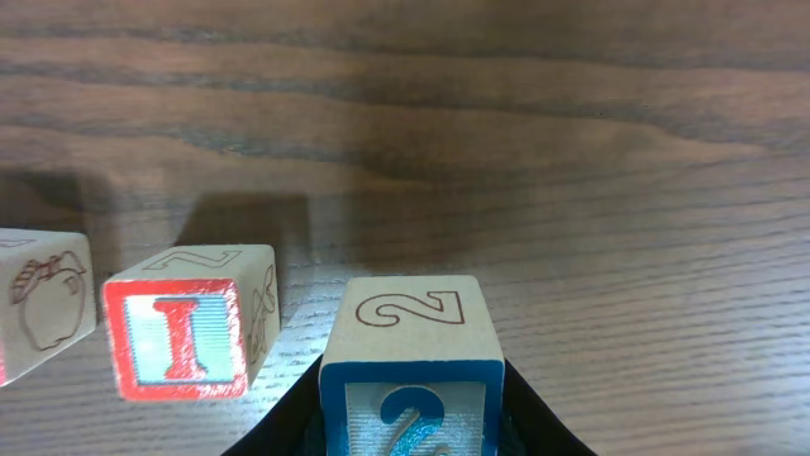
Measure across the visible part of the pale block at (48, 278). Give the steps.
True size: about 3.2 cm
Opposite edges: (48, 232), (48, 357)
Size in pixels = 357 - 232 = 125 px
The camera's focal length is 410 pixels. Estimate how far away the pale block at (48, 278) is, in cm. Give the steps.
Distance = focal length * true size / size in pixels = 410 * 3.2 / 125 = 10.5 cm
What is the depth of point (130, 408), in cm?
12.9
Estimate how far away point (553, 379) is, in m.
0.134
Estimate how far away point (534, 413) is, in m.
0.065
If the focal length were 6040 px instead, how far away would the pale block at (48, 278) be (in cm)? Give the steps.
Distance = focal length * true size / size in pixels = 6040 * 3.2 / 125 = 154.6 cm
